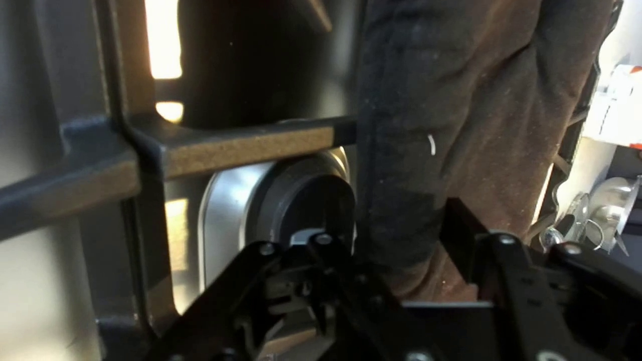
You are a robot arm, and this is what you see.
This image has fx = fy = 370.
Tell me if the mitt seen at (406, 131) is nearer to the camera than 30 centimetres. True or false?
true
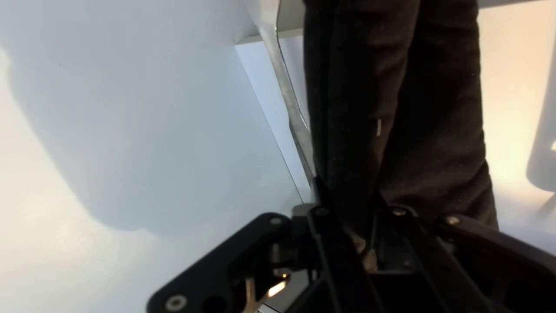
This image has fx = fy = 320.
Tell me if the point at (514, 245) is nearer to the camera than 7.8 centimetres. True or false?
false
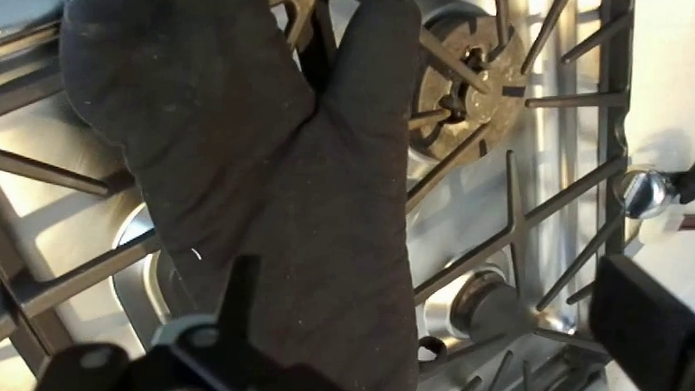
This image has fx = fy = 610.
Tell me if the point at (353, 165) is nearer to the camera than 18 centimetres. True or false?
false
